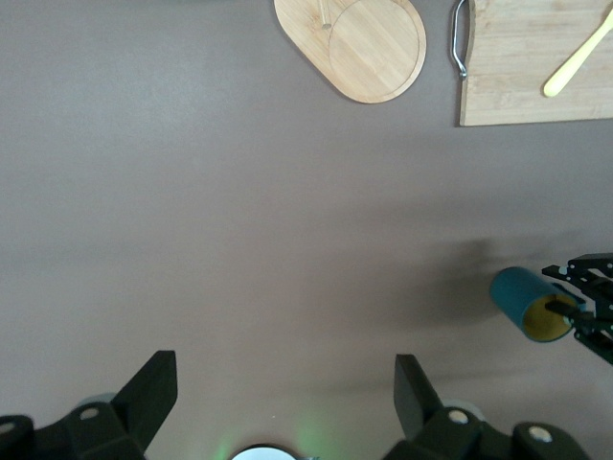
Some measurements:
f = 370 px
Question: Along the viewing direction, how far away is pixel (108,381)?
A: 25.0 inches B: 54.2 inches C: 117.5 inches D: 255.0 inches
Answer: A

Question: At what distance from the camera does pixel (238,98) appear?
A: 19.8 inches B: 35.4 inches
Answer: A

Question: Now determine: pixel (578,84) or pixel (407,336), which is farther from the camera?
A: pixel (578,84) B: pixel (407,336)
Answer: B

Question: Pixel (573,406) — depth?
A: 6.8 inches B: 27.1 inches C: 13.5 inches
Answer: B

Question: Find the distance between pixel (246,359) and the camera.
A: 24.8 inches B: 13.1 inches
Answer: A

